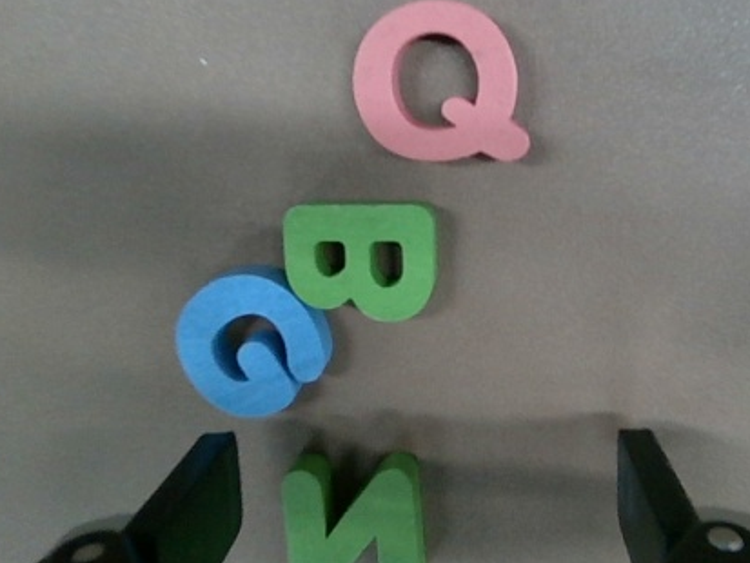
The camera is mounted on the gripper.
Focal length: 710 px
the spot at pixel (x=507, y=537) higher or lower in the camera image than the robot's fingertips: Lower.
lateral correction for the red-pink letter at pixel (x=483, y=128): Right.
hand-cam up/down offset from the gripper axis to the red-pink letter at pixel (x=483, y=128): Up 3.0 inches.
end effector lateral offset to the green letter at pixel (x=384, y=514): Left 0.3 inches.
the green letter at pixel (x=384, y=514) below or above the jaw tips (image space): Below.
